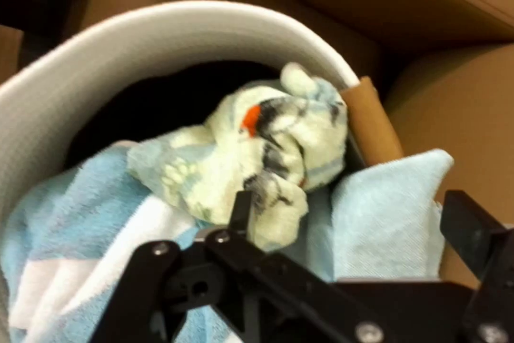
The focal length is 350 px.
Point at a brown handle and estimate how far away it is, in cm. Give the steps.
Pixel: (371, 124)
Edges: (355, 86), (385, 162)
Apparent span = √((385 - 355)² + (162 - 86)²) = 82 px
Actual span ≈ 6.0 cm
Distance = focal length × actual span / apparent span = 350 × 6.0 / 82 = 25.6 cm
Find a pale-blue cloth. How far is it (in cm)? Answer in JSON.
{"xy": [386, 219], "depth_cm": 26.2}
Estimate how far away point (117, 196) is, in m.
0.29
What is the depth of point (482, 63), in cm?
38.6
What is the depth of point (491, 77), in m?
0.37
